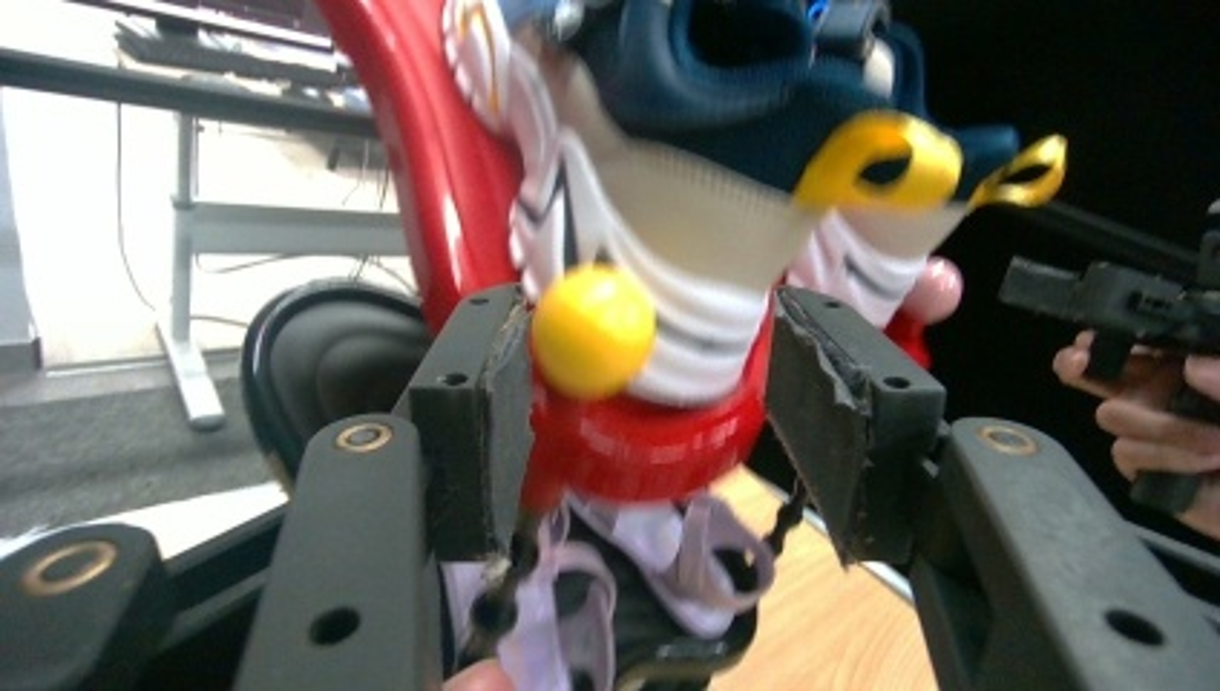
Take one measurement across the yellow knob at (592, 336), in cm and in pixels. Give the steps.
Real span ≈ 3.4 cm
Edges: (592, 263), (592, 398)
Span in the image = 398 - 263 = 135 px
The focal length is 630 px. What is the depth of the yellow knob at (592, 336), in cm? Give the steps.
Distance = focal length × real span / span in the image = 630 × 3.4 / 135 = 15.9 cm
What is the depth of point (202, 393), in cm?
145.2
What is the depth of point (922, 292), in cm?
31.6
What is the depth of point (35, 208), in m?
1.48
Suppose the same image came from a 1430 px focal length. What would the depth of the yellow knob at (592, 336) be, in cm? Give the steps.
Distance = focal length × real span / span in the image = 1430 × 3.4 / 135 = 36.0 cm
